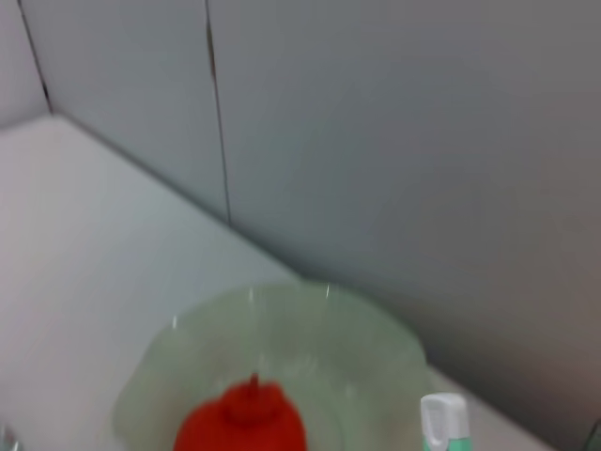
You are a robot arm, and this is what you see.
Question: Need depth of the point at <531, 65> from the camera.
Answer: Roughly 32.9 cm.

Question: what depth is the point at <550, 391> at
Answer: Roughly 43.9 cm.

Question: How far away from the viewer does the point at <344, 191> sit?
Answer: Roughly 48.6 cm.

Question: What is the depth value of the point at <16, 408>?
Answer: Roughly 45.0 cm.

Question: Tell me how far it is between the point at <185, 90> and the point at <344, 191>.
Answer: Roughly 21.4 cm.

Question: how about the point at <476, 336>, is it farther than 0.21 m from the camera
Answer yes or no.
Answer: Yes.

